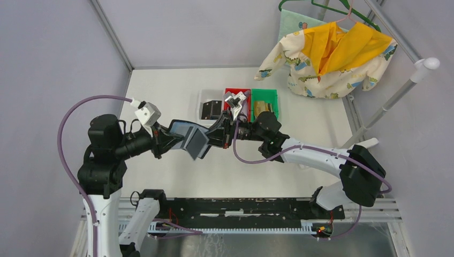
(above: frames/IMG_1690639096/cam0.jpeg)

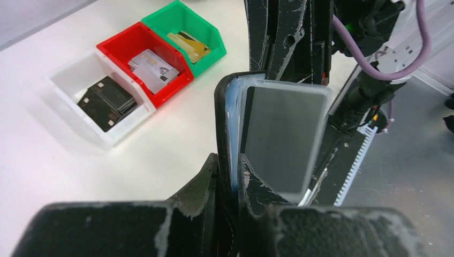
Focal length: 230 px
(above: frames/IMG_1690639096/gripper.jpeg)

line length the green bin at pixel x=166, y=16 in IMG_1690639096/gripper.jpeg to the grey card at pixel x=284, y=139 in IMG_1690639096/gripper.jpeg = 0.552 m
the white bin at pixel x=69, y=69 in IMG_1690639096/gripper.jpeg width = 0.118 m
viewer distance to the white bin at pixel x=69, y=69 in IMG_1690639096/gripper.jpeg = 0.465 m
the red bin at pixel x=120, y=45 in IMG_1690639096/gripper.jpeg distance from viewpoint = 0.515 m
